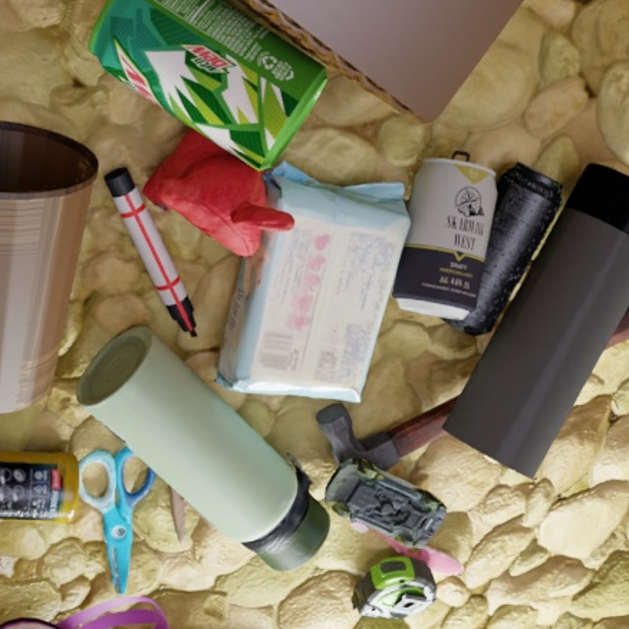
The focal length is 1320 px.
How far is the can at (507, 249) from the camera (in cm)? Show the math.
Edges: (538, 171), (467, 334)
True size across the line of sight ≈ 14.0 cm
Size in the image = sqrt((538 - 467)^2 + (334 - 171)^2) = 178 px
Depth = focal length * true size / size in the image = 1320 * 14.0 / 178 = 103.8 cm
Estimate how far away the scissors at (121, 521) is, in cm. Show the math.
Edges: (121, 448), (121, 595)
True size across the line of sight ≈ 11.7 cm
Size in the image = 595 - 448 = 147 px
Depth = focal length * true size / size in the image = 1320 * 11.7 / 147 = 105.1 cm
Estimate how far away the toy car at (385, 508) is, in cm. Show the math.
Edges: (331, 477), (438, 531)
True size across the line of sight ≈ 9.7 cm
Size in the image = sqrt((438 - 331)^2 + (531 - 477)^2) = 120 px
Depth = focal length * true size / size in the image = 1320 * 9.7 / 120 = 106.7 cm
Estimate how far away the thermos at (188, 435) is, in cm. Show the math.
Edges: (98, 353), (315, 552)
True size across the line of sight ≈ 22.7 cm
Size in the image = sqrt((315 - 98)^2 + (552 - 353)^2) = 294 px
Depth = focal length * true size / size in the image = 1320 * 22.7 / 294 = 101.9 cm
